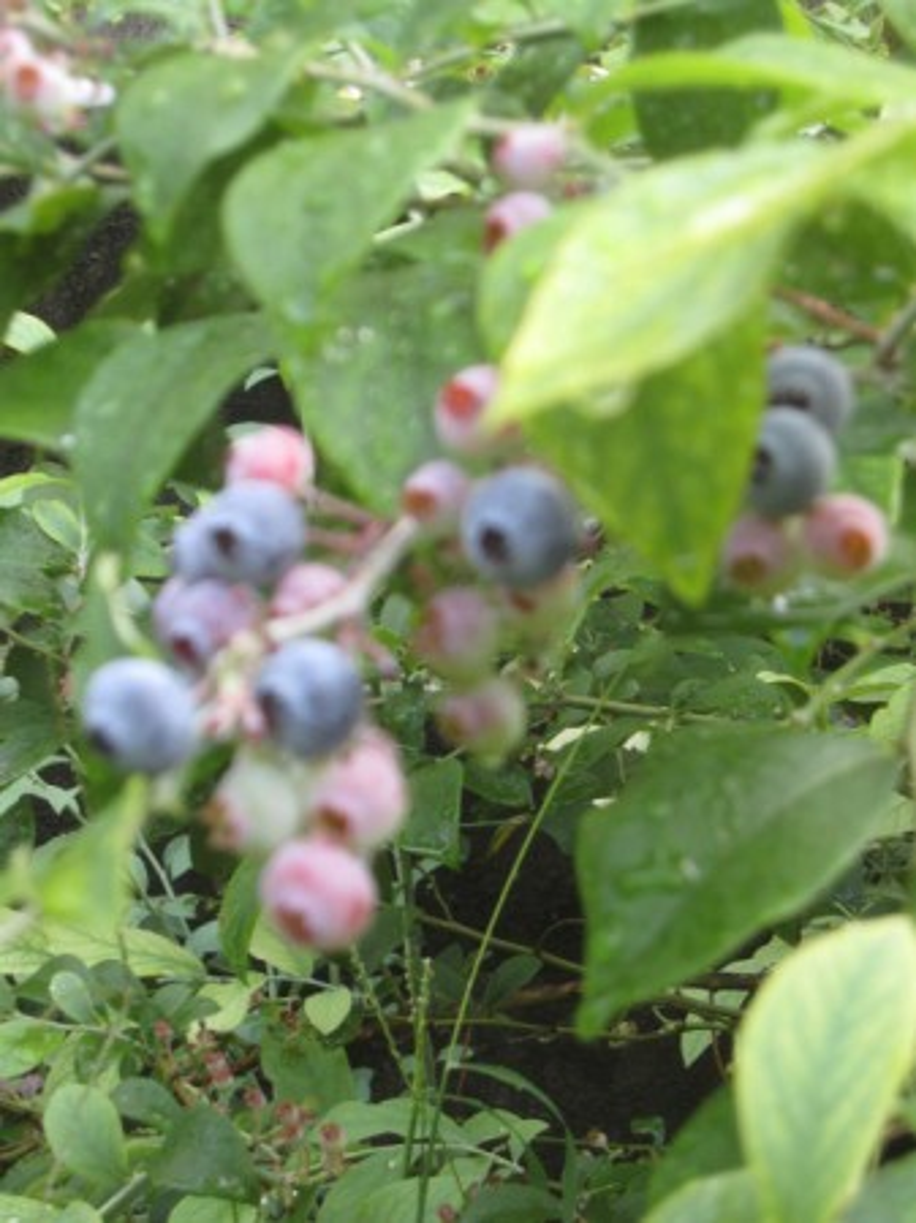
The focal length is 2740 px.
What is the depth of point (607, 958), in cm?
30.2
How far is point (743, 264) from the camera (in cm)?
23.6
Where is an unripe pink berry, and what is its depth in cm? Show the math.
Position in the image: (362, 792)
Opposite edges: (346, 843), (381, 732)
Span in the image = sqrt((381 - 346)^2 + (843 - 732)^2) = 116 px
Actual span: about 1.2 cm
Distance from the camera = focal length * actual span / span in the image = 2740 * 1.2 / 116 = 28.3 cm
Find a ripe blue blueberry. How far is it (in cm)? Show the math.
Position in the image: (240, 536)
Opposite edges: (172, 561), (303, 515)
Span in the image = sqrt((303 - 172)^2 + (561 - 515)^2) = 139 px
Actual span: about 1.4 cm
Distance from the camera = focal length * actual span / span in the image = 2740 * 1.4 / 139 = 27.6 cm
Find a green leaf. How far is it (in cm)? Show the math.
Position in the image: (716, 849)
Opposite edges: (580, 1012), (862, 737)
Span in the image = sqrt((862 - 580)^2 + (1012 - 737)^2) = 394 px
Actual span: about 4.4 cm
Distance from the camera = focal length * actual span / span in the image = 2740 * 4.4 / 394 = 30.6 cm
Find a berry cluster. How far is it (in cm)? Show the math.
Position in the image: (262, 699)
Opposite edges: (235, 444), (327, 949)
Span in the image = sqrt((327 - 235)^2 + (949 - 444)^2) = 513 px
Actual span: about 5.1 cm
Distance from the camera = focal length * actual span / span in the image = 2740 * 5.1 / 513 = 27.2 cm
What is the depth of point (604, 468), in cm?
26.5
